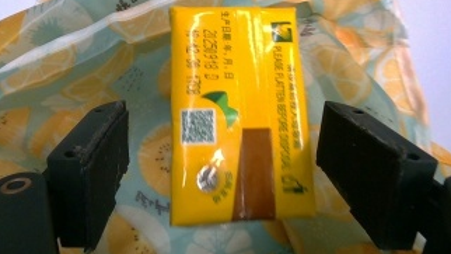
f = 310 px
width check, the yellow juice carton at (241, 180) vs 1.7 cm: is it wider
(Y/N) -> Y
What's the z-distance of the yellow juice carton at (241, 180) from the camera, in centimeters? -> 8.2 cm
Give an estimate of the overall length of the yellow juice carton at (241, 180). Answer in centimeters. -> 6.0 cm
